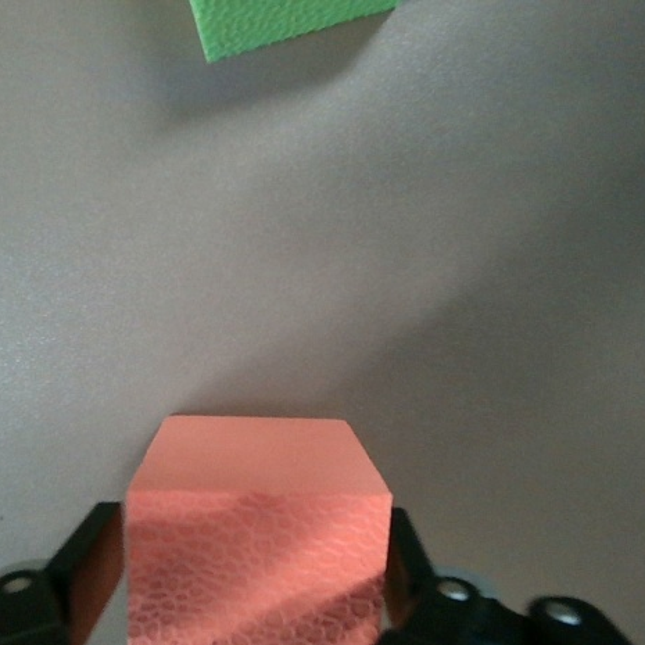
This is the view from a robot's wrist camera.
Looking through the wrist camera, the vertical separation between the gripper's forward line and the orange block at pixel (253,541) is 1 inch up.
